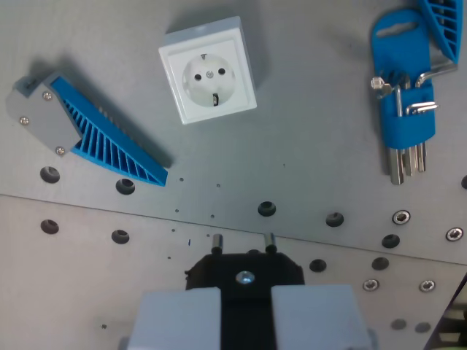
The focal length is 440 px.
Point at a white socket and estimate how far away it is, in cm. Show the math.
Pixel: (205, 57)
Endpoints: (197, 27), (219, 116)
Size in the image = √((219 − 197)² + (116 − 27)²) = 92 px
Physical size ≈ 6.7 cm
Distance = focal length × physical size ÷ size in the image = 440 × 6.7 ÷ 92 = 32.0 cm
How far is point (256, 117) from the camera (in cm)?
39.0
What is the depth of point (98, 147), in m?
0.370
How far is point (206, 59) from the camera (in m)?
0.325
